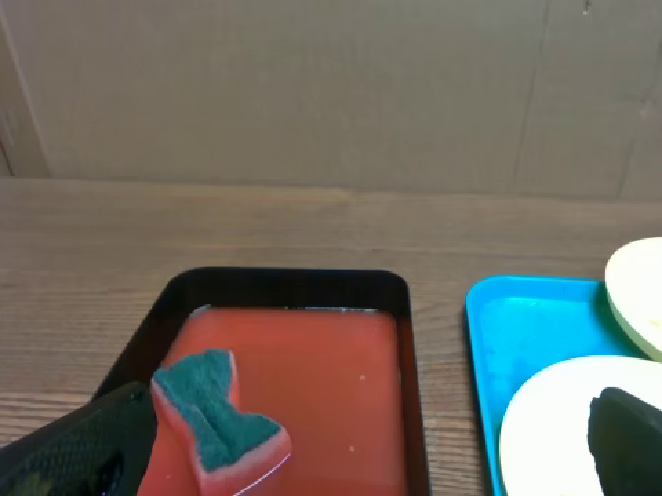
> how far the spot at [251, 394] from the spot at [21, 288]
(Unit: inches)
Somewhere around 10.6 in.
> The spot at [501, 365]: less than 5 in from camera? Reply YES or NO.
NO
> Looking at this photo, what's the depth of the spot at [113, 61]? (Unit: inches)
It's about 23.5 in away.
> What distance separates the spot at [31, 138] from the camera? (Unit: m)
Maybe 0.669 m.
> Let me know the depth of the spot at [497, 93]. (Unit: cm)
Its depth is about 54.1 cm.
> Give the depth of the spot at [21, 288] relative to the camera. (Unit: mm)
Roughly 435 mm from the viewpoint.
